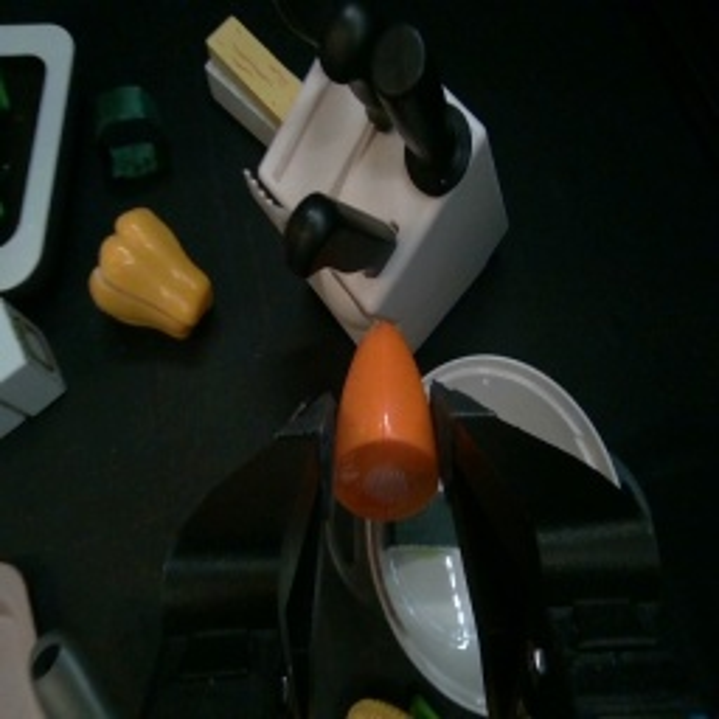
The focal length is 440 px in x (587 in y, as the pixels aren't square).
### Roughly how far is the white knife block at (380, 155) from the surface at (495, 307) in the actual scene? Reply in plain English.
Best guess: 121 millimetres.

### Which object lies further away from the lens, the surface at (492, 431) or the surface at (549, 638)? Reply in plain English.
The surface at (492, 431), I'd say.

